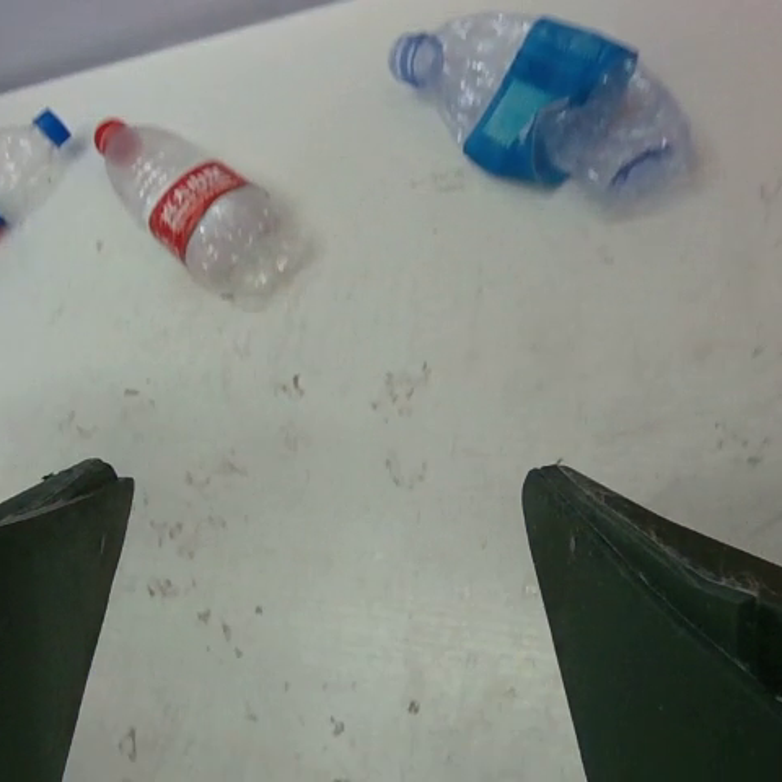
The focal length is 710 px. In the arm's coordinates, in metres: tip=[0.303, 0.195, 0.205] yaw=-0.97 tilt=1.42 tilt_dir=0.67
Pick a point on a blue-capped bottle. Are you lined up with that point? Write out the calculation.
Blue-capped bottle: pixel (553, 106)
Where the gripper would land if lowered vertically: (524, 640)
Gap right in the picture ≈ 0.060 m
Gap up in the picture ≈ 0.267 m
Picture right, in the arm's axes = (cos(yaw), sin(yaw)) = (cos(-0.97), sin(-0.97)) = (0.565, -0.825)
Picture up, in the arm's axes = (-sin(yaw), cos(yaw)) = (0.825, 0.565)
Move = gap right × picture right + gap up × picture up = 0.060 × (0.565, -0.825) + 0.267 × (0.825, 0.565) = (0.254, 0.101) m
Goal = tip + move = (0.303, 0.195) + (0.254, 0.101) = (0.557, 0.296) m
Distance to move = √(0.254² + 0.101²) = 0.273 m
Lined up (within 0.02 m)? 0.273 ≥ 0.02, so no
